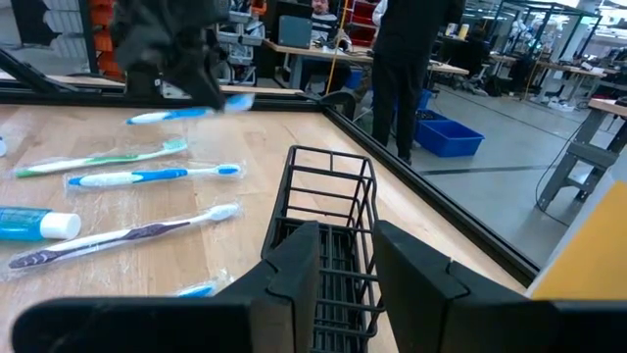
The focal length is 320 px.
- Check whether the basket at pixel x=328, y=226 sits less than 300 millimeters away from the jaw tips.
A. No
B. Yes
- B
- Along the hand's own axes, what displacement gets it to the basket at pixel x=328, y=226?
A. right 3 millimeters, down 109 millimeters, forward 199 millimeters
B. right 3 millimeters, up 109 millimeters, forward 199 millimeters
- A
